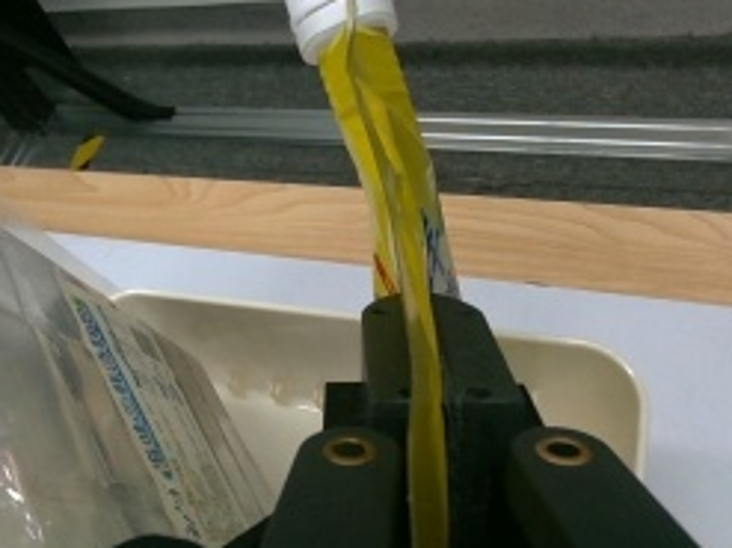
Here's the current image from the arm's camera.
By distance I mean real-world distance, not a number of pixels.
As the crow flies, the point at (220, 285) to the point at (45, 66) is 120.7 centimetres.
Judging by eye, the point at (520, 16) is 135.6 centimetres from the camera.
The vector from the point at (520, 155) to the point at (730, 37) has a length of 45.3 centimetres.
From the lens, the point at (730, 37) is about 120.5 centimetres away.
The range from the camera to the point at (45, 66) is 135.6 centimetres.
The estimated depth of the point at (520, 155) from the camera is 117.5 centimetres.
